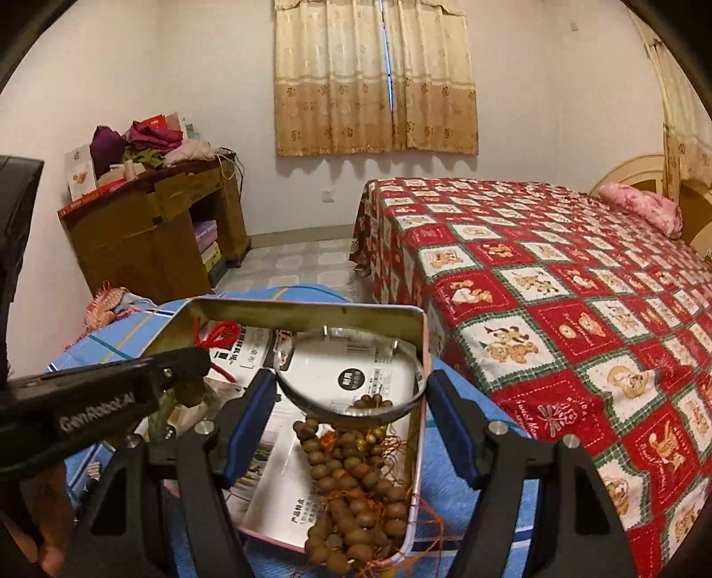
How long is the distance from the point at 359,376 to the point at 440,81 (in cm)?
213.5

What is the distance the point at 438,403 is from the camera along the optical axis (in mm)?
97

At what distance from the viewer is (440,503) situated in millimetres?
107

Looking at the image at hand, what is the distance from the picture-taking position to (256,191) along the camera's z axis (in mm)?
1864

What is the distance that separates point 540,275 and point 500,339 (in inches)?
5.99

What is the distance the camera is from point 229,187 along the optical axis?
1.599 meters

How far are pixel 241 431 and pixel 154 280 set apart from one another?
3.805 ft

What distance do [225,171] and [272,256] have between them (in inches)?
27.83

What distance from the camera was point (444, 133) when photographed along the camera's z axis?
1612mm

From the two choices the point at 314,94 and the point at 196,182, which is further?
the point at 314,94

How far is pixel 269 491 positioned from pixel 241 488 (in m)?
0.017

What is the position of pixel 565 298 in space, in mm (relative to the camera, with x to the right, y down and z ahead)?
(265, -6, 254)

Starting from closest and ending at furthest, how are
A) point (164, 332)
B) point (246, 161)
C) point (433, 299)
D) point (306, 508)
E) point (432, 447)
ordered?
point (306, 508), point (432, 447), point (164, 332), point (433, 299), point (246, 161)

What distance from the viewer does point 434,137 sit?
5.339 feet

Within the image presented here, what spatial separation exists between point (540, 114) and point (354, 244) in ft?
6.834

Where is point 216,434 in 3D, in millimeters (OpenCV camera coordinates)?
(-39, 39, 68)

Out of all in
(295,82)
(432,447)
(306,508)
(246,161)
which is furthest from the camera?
(246,161)

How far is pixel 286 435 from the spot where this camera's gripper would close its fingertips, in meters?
0.067

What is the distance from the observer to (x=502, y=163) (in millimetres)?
1757

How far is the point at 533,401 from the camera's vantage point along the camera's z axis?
0.167 m

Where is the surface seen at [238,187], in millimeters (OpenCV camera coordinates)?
(-815, -862, 1782)

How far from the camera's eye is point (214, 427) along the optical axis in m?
0.070

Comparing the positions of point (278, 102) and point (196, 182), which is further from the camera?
point (278, 102)

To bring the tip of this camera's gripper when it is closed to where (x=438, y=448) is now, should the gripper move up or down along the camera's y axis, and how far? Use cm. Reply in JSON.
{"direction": "down", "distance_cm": 4.8}

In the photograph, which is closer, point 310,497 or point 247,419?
point 247,419

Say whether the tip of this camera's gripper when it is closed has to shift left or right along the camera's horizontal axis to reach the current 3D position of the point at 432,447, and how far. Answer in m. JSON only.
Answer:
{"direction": "right", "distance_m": 0.048}

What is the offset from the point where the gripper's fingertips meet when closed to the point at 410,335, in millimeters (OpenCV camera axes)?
(42, -15, 55)
